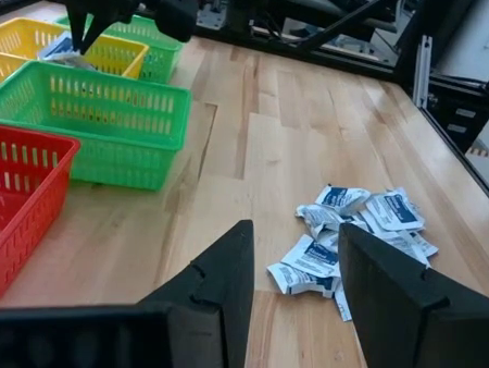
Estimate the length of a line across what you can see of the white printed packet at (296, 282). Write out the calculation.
Real size ≈ 5.0 cm
Edges: (272, 276), (333, 291)
Size in the image = √((333 − 272)² + (291 − 276)²) = 63 px
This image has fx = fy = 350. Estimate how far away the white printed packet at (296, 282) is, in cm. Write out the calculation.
Depth = focal length × real size / size in the image = 350 × 5.0 / 63 = 27.8 cm
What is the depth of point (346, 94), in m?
0.649
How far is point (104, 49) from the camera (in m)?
0.454
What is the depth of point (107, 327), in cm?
3.6
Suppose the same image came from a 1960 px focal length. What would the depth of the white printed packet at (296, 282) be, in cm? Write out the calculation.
Depth = focal length × real size / size in the image = 1960 × 5.0 / 63 = 155.6 cm
